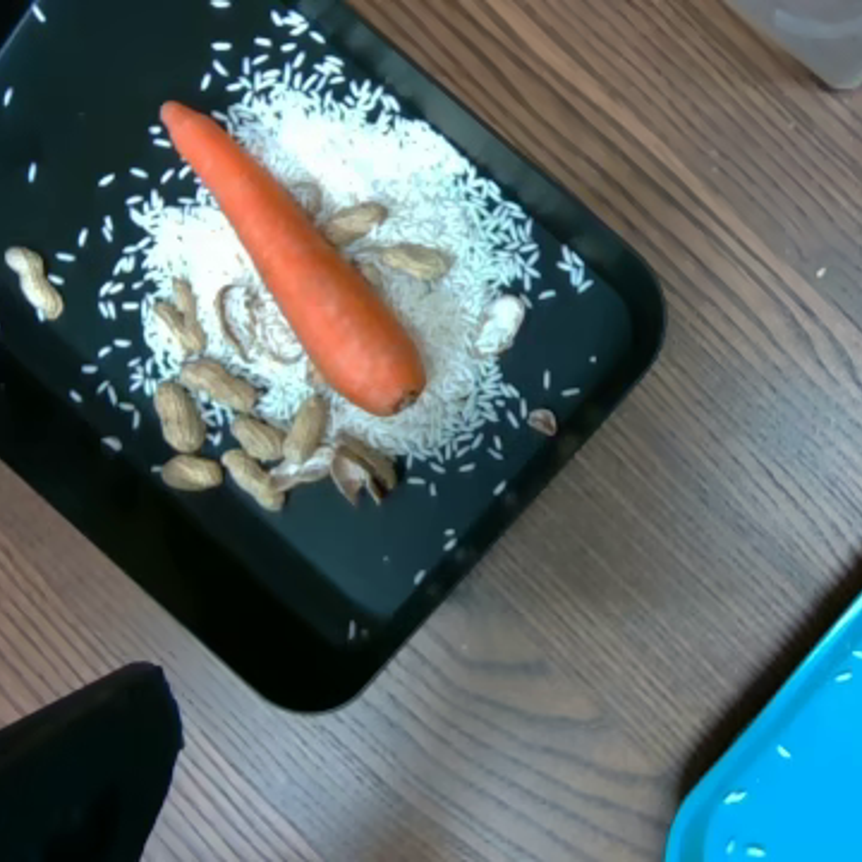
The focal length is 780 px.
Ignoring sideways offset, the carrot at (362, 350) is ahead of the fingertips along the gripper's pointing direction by six inches.
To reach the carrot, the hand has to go left.
